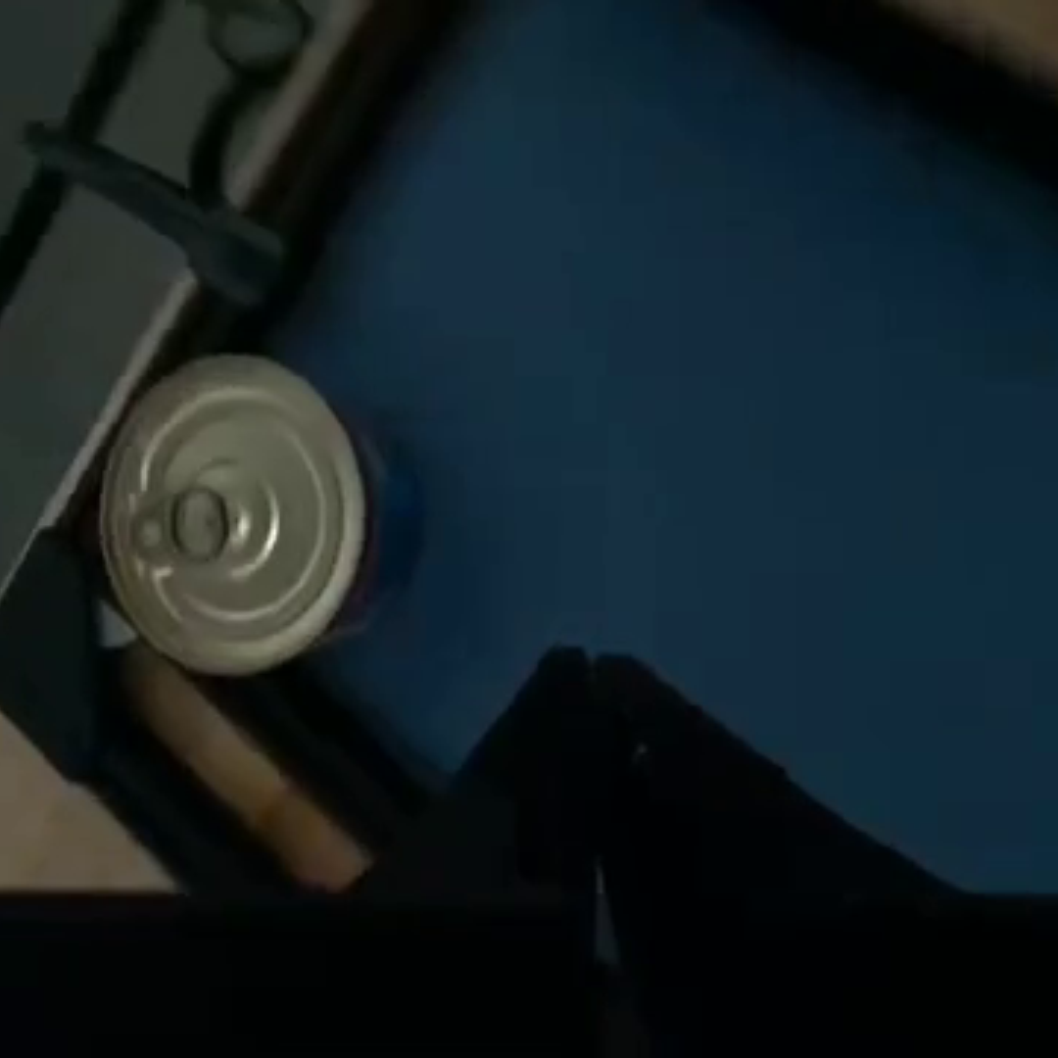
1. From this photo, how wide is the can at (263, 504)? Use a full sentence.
The real-world width of the can at (263, 504) is close to 8.6 centimetres.
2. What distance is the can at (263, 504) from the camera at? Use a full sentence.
The can at (263, 504) lies at roughly 24.9 centimetres from the camera.
